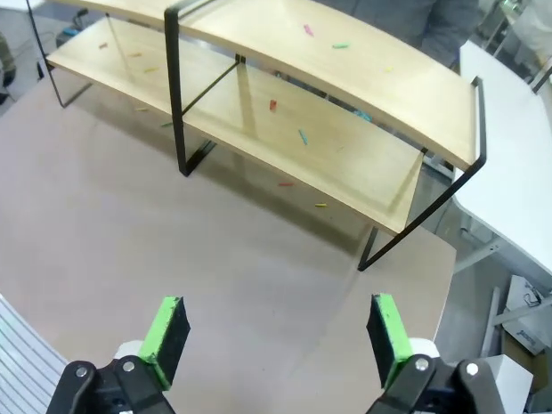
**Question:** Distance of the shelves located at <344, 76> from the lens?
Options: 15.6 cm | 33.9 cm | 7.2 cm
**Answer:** 33.9 cm

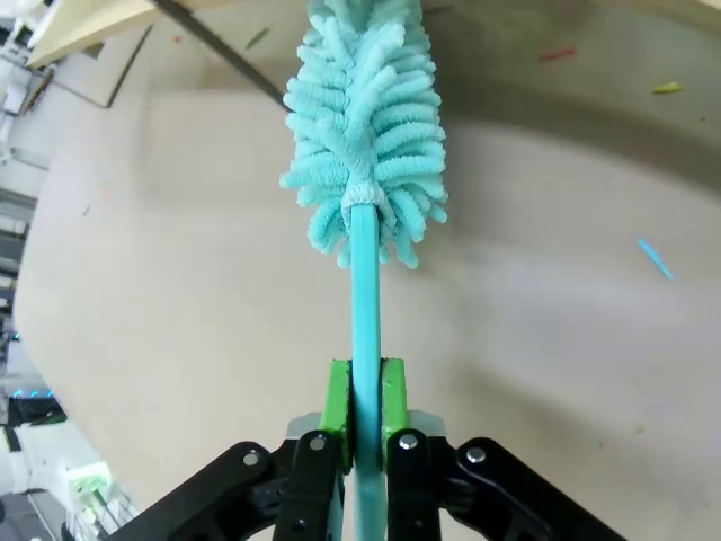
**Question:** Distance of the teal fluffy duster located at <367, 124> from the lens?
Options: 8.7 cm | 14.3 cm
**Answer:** 14.3 cm

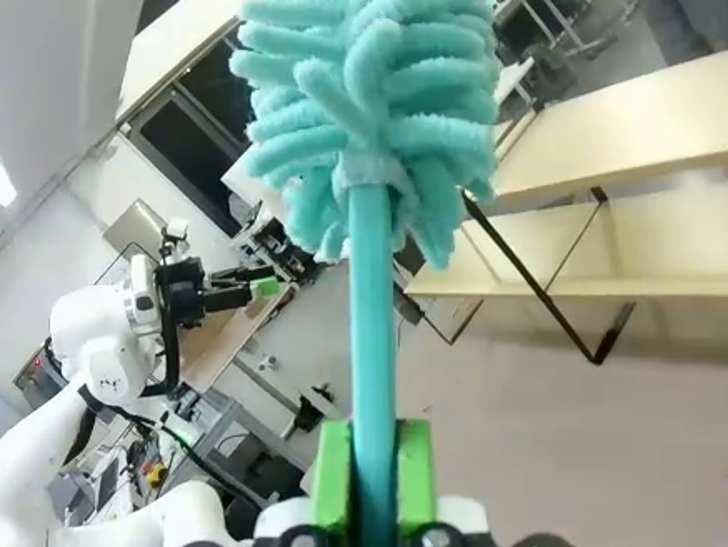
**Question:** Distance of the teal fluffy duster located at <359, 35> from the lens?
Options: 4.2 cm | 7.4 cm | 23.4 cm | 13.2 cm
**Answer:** 13.2 cm

